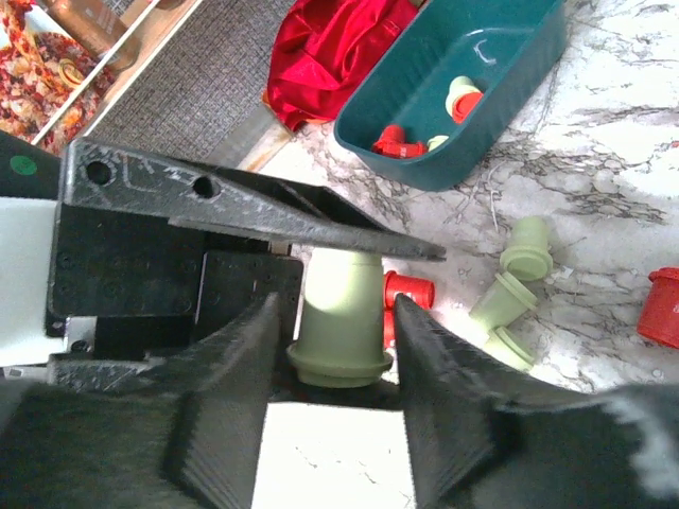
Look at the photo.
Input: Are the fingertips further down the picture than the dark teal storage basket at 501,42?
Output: Yes.
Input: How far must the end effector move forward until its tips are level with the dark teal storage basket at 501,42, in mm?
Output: It's 396mm.
